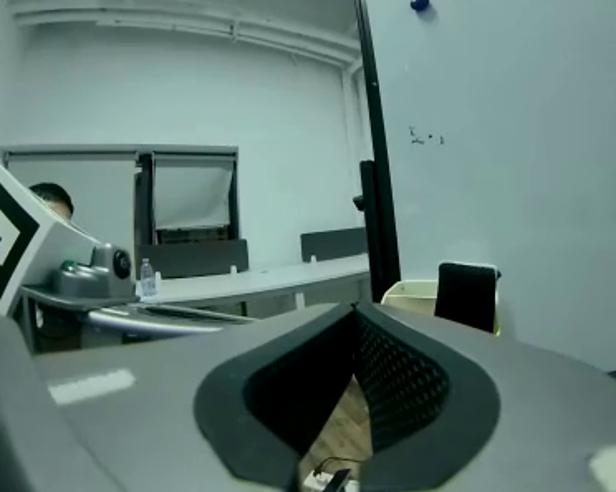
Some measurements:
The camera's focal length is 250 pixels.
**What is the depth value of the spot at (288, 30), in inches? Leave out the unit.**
66.4

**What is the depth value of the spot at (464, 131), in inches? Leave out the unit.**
9.4

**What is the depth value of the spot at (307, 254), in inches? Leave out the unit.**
85.6

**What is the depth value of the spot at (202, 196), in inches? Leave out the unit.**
86.4

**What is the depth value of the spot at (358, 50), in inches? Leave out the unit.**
77.6

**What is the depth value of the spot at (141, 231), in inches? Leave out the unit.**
79.1

